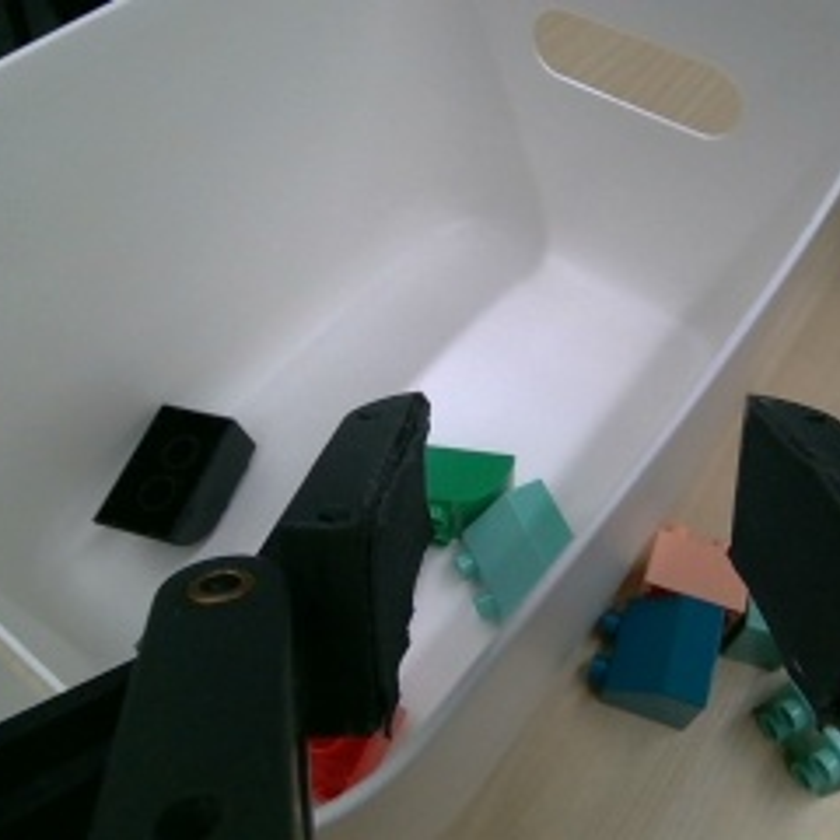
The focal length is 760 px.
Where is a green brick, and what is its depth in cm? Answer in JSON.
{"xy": [467, 477], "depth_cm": 25.7}
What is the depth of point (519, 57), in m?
0.289
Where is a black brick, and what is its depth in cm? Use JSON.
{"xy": [173, 474], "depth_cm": 25.8}
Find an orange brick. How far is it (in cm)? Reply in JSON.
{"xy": [691, 565], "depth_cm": 24.1}
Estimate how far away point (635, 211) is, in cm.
30.8
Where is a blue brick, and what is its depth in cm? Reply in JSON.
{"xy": [666, 649], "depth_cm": 22.7}
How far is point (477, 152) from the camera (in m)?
0.325
